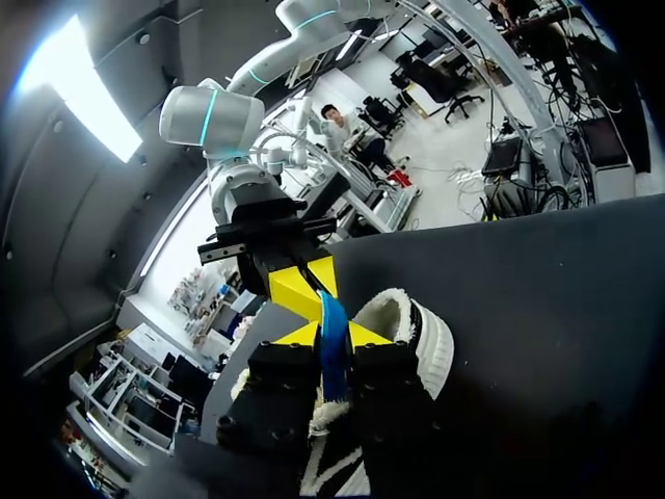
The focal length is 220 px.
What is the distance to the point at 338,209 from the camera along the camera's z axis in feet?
7.77

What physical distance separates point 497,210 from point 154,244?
206.83 inches

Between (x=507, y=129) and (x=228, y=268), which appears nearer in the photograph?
(x=507, y=129)

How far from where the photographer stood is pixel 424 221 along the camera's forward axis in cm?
163.1

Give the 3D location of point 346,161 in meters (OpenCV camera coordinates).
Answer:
(0.107, -0.740, 1.868)

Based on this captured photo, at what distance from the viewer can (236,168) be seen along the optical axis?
25.4 cm

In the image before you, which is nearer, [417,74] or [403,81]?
[417,74]

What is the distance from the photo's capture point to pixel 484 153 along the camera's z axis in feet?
4.76

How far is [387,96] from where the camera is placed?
4.76 m

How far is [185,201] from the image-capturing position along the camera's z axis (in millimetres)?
3703

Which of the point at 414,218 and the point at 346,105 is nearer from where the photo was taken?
the point at 414,218

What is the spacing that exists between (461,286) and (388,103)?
6.06 meters

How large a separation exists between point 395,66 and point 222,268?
6.89 metres

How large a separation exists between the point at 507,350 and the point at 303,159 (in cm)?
144.5

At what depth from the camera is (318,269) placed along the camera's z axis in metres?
0.14

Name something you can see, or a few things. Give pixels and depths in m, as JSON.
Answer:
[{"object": "insole", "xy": [333, 348], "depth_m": 0.098}]

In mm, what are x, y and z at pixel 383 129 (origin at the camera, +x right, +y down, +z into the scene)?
(1121, -2613, 4424)

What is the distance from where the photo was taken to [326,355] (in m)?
0.10
